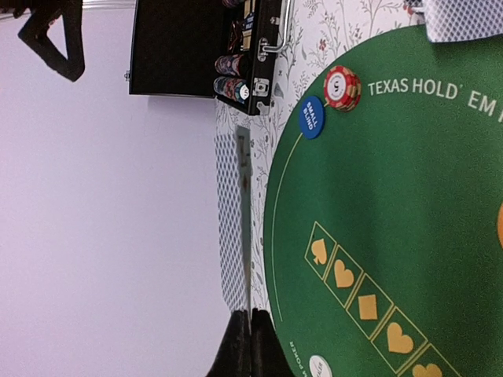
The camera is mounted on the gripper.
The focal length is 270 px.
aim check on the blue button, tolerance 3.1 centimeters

No

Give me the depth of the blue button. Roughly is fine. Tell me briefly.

Roughly 28 centimeters.

